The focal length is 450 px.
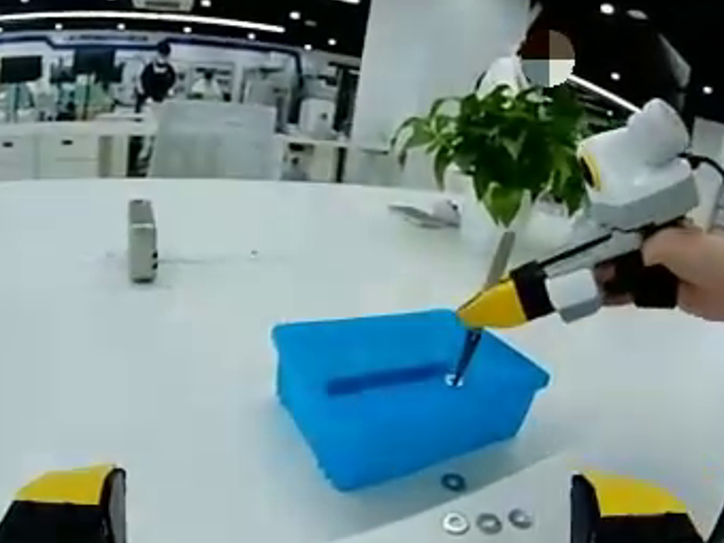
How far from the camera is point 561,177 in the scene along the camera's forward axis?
0.704 metres

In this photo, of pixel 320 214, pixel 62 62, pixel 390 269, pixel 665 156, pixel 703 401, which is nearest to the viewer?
pixel 665 156

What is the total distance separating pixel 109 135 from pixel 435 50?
2.112 metres

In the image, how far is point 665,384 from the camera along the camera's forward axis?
410mm

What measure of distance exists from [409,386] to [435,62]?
2804 mm

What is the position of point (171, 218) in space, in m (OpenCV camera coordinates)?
(-0.323, -0.089, 0.713)

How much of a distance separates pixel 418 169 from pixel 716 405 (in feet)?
7.796

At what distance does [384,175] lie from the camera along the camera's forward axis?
305.0 centimetres

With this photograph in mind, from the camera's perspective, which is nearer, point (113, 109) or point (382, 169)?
point (382, 169)

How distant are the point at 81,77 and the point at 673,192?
17.737 ft

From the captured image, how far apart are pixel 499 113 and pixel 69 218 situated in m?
0.750

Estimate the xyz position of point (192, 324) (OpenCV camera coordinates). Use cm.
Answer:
(-16.0, 5.1, 40.4)

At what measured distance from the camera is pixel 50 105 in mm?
3904

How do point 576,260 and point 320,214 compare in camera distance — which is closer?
point 576,260

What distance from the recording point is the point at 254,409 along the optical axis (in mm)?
305

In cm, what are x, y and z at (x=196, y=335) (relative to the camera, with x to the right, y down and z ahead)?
(-14.9, 5.9, 38.7)

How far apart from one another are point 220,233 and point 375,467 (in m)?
0.522

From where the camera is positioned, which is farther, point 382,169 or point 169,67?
point 169,67

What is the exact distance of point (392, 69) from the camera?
300.1 centimetres

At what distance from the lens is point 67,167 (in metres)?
2.038

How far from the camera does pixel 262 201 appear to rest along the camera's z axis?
0.934m

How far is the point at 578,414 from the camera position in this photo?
0.350 m

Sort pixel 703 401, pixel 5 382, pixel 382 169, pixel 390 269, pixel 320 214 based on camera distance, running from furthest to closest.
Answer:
pixel 382 169, pixel 320 214, pixel 390 269, pixel 703 401, pixel 5 382
